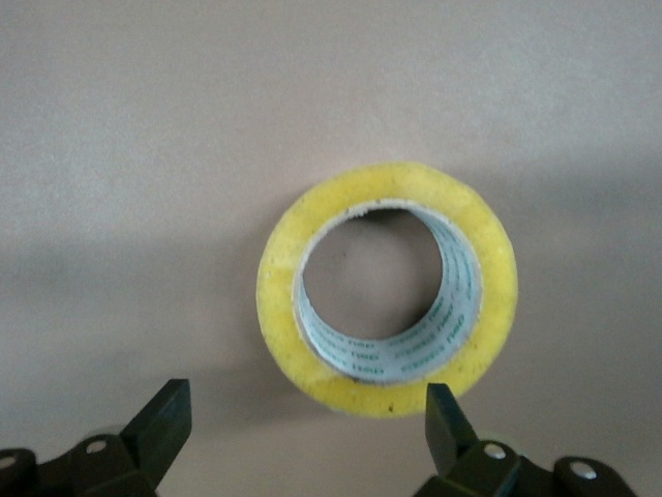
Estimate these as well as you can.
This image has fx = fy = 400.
1. The surface at <198, 282> is how far from the camera?
It's about 0.21 m away.
2. is the surface at <388, 372> further away than 0.3 m from cam
No.
3. Give the depth of the surface at <249, 451> relative to the camera.
0.23 m.
4. If I'm looking through this camera, how far away is the surface at <344, 244>?
Somewhere near 0.21 m.
